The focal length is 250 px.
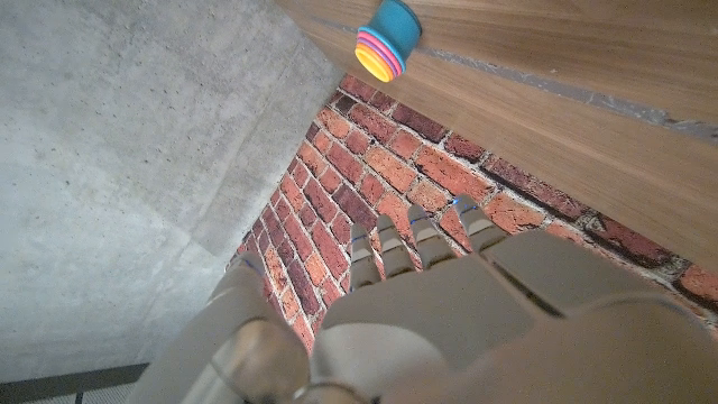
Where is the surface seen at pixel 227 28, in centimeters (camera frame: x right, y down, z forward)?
(-36.0, -47.2, 71.3)

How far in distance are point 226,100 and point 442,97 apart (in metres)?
0.679

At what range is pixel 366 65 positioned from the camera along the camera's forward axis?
0.335 metres

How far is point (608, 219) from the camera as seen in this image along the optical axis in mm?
380

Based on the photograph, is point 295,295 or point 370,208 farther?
point 295,295

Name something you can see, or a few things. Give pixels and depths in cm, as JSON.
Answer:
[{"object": "cups", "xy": [386, 42], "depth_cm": 28.5}]

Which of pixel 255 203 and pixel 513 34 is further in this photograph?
pixel 255 203

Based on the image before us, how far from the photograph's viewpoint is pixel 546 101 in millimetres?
254

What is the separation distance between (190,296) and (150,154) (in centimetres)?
61.5

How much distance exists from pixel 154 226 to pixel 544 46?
3.619 feet

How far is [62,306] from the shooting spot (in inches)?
33.58

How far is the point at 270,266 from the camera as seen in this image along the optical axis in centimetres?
88.5

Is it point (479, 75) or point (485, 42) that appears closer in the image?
point (485, 42)

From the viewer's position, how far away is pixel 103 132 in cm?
69.1

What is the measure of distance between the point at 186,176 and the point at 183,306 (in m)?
0.592

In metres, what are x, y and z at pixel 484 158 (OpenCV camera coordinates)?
(0.272, -0.095, 0.520)

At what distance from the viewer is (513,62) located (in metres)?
0.241

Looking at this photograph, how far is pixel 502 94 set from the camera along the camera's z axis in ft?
0.994
